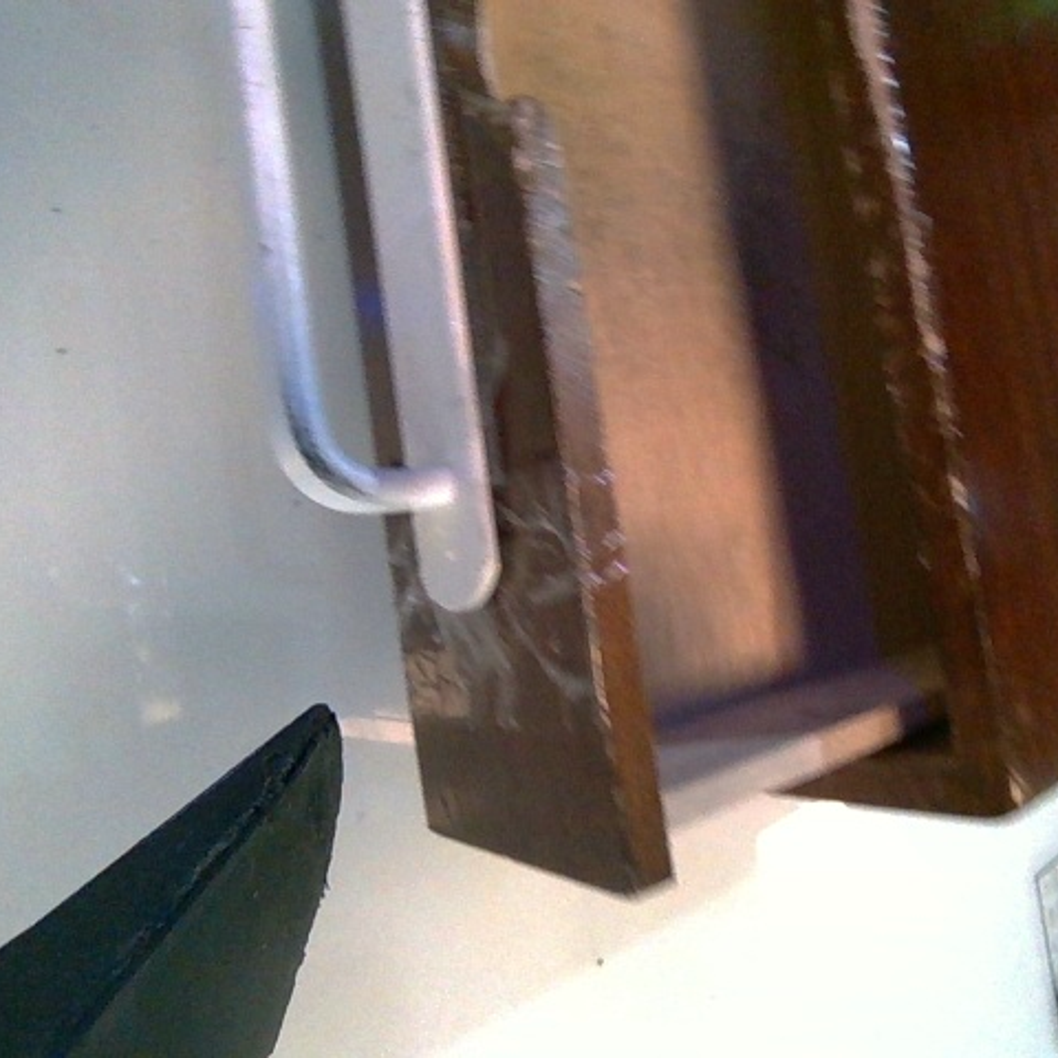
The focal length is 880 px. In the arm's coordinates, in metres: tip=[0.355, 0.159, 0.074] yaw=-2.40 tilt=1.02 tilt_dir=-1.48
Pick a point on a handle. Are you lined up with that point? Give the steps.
Handle: at (395, 289)
Going straight down, the gripper lands at: (95, 725)
Error right in the image ≈ 0.002 m
Error up in the image ≈ 0.086 m
Image right, in the arm's axes = (cos(yaw), sin(yaw)) = (cos(-2.40), sin(-2.40)) = (-0.737, -0.675)
Image up, in the arm's axes = (-sin(yaw), cos(yaw)) = (0.675, -0.737)
Move = error right · image right + error up · image up = 0.002 · (-0.737, -0.675) + 0.086 · (0.675, -0.737) = (0.057, -0.065) m
Goal = tip + move = (0.355, 0.159) + (0.057, -0.065) = (0.412, 0.094) m
Distance to move = √(0.057² + (-0.065)²) = 0.086 m
Lined up (within 0.02 m)? 0.086 ≥ 0.02, so no
